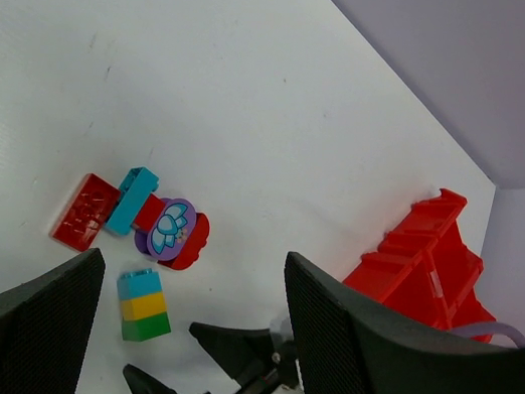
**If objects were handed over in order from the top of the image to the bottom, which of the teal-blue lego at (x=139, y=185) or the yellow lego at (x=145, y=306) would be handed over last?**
The yellow lego

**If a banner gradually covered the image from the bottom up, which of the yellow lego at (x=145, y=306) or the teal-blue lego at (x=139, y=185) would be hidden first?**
The yellow lego

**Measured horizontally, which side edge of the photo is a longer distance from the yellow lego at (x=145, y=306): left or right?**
Right

